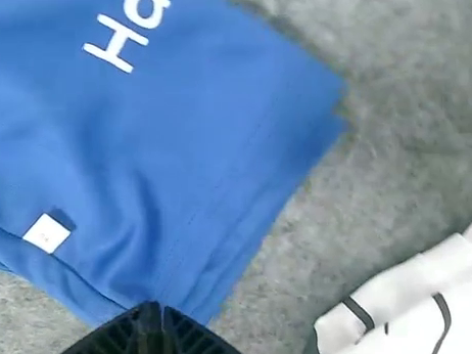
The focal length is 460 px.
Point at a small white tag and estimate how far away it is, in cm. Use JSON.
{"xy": [48, 233], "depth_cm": 21.1}
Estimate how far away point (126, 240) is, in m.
0.21
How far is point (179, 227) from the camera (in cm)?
21.9
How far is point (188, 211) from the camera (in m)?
0.22
